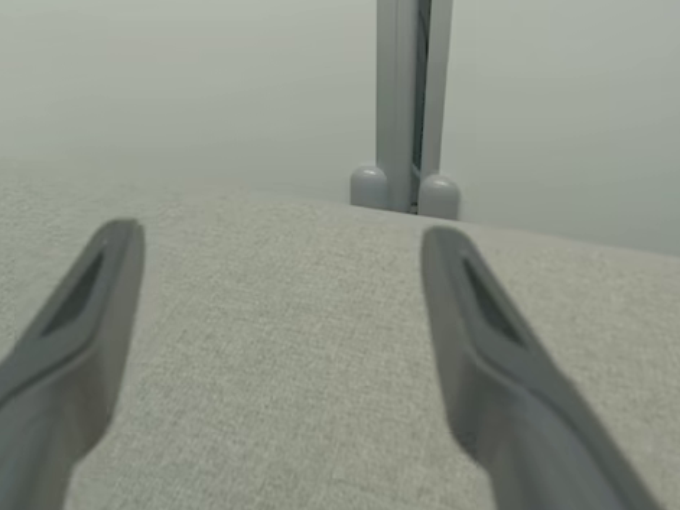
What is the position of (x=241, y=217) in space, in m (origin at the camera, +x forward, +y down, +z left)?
(0.418, -0.023, 0.060)

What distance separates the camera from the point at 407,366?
0.983 feet

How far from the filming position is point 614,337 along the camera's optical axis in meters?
0.32

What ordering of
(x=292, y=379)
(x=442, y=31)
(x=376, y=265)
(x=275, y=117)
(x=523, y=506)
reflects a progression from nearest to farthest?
(x=523, y=506), (x=292, y=379), (x=376, y=265), (x=442, y=31), (x=275, y=117)

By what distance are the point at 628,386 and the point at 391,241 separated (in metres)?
0.15

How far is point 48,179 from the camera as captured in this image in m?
0.47

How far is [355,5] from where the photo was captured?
24.49 inches

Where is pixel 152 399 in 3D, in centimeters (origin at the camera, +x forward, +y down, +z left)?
(28.2, 5.7, 7.5)

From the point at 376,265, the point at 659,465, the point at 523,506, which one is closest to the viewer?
the point at 523,506

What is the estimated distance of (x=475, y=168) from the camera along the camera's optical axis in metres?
0.68

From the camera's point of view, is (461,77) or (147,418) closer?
(147,418)

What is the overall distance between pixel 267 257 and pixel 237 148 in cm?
40.1

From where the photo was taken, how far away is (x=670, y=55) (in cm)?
56.8

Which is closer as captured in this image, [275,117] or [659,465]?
[659,465]

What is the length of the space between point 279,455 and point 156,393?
6.0 cm

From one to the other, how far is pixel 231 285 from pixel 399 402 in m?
0.11

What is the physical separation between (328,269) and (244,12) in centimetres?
38.9

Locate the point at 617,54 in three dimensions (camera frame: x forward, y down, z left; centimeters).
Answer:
(58.0, -16.4, -22.3)

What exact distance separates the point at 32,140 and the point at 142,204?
49.2 cm

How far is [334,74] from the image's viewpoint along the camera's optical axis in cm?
66.6

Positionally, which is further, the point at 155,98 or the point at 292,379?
the point at 155,98

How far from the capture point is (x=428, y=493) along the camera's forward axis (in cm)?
24.7

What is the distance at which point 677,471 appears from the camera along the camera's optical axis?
258mm
